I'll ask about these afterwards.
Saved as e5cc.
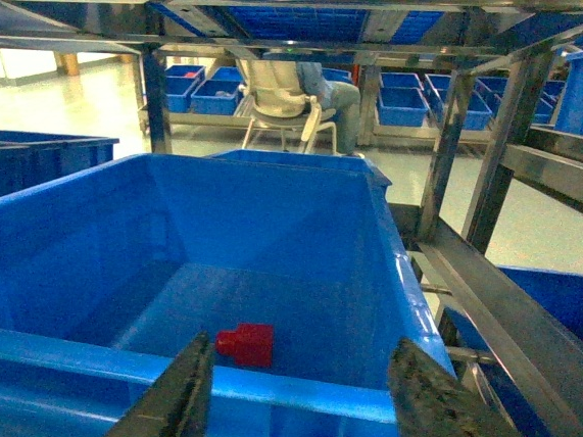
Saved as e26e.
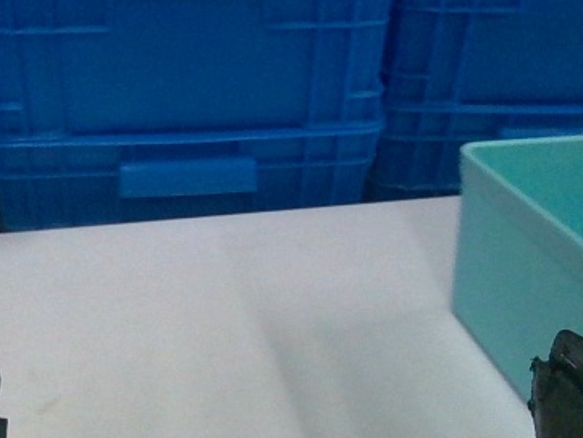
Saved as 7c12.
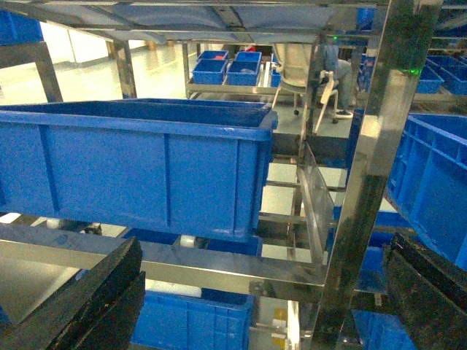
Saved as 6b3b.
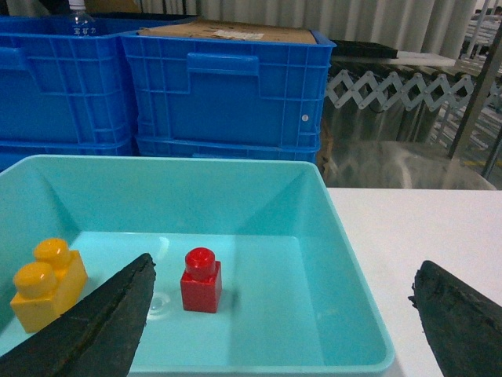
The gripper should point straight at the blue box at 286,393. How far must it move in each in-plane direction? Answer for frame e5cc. 0.001 meters to the left, 0.047 meters down
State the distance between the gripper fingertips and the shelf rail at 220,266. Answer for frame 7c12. 0.313 meters
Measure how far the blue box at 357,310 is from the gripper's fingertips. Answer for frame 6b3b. 0.115 meters
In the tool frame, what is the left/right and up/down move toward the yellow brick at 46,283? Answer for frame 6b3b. 0.175 meters to the left, 0.113 meters down
